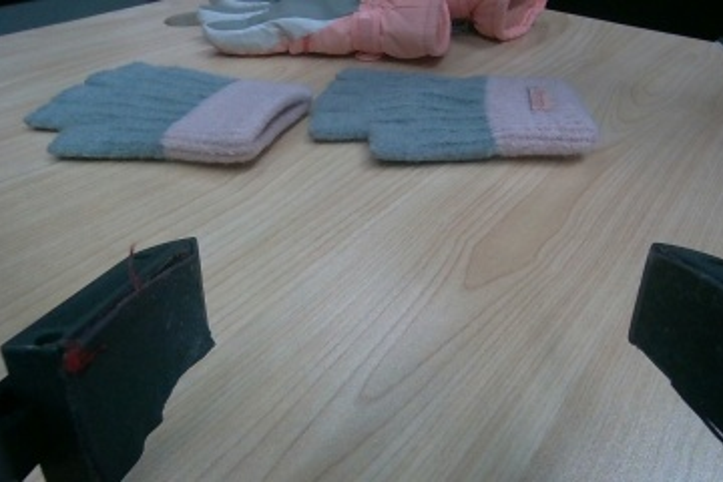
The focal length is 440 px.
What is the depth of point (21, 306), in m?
0.16
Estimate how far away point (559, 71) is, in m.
0.32
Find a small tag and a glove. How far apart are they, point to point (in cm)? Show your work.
Small tag: at (541, 103), depth ≈ 24.7 cm
Glove: at (145, 111), depth ≈ 25.0 cm
Offset in the image plane ≈ 22.7 cm
Depth offset = 25.0 − 24.7 = 0.3 cm
Straight-line distance = √(offset in the image plane² + depth offset²) = √(22.7² + 0.3²) = 22.7 cm
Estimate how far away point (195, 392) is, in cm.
13.4
